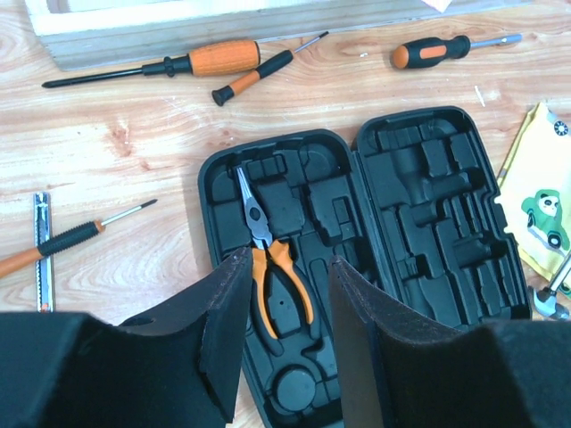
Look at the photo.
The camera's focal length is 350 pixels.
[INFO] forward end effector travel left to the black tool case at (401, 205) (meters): 0.15
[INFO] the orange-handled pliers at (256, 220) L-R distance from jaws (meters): 0.03 left
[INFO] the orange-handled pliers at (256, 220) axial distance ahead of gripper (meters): 0.11
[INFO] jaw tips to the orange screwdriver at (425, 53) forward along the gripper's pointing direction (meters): 0.29
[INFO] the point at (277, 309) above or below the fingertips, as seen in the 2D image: below
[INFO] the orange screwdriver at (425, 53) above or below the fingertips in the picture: above
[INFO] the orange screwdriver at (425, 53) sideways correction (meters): 0.14 right
